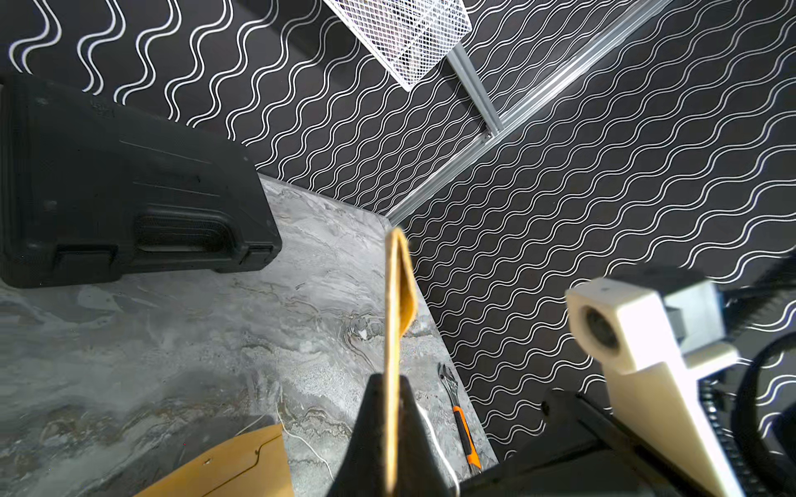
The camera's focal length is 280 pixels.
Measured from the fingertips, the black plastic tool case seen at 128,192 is 0.309m away.
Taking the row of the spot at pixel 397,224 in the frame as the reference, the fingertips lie below it.
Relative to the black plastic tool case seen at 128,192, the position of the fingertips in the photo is lower.
